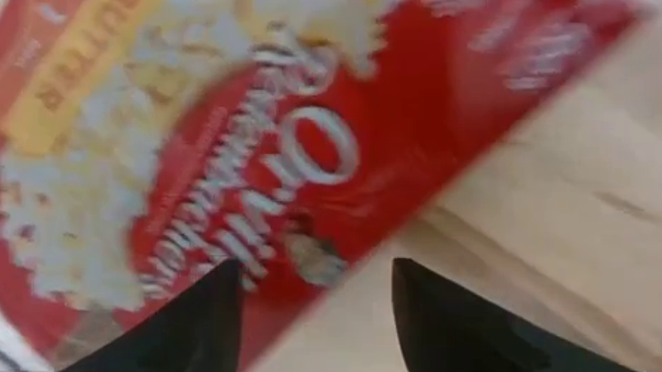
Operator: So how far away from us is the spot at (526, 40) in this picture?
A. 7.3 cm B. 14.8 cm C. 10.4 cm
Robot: C
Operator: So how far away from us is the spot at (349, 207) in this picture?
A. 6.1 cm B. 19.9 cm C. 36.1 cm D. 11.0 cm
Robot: D
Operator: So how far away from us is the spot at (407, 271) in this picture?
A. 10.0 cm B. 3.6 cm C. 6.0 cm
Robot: A
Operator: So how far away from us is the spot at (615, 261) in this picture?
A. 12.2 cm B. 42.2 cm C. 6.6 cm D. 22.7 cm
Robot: A
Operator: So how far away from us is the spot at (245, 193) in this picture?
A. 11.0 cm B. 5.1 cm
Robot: A
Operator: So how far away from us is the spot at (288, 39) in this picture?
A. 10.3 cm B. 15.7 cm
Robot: A
